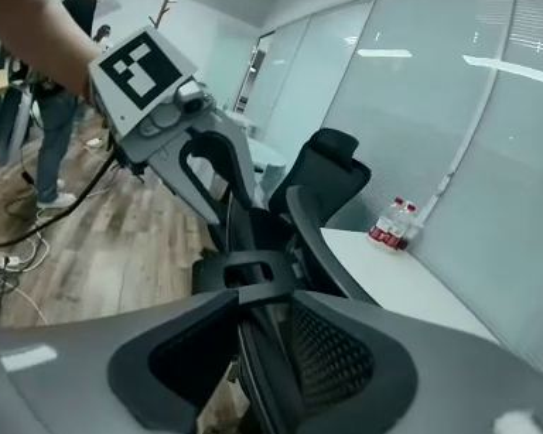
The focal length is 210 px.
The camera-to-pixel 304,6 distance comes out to 2.1 m.
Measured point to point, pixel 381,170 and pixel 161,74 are 1.3 m apart.
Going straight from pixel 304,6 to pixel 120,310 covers 3.7 m.
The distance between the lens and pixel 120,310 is 1.0 m.
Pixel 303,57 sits 2.1 m from the camera.
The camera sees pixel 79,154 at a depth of 1.8 m.
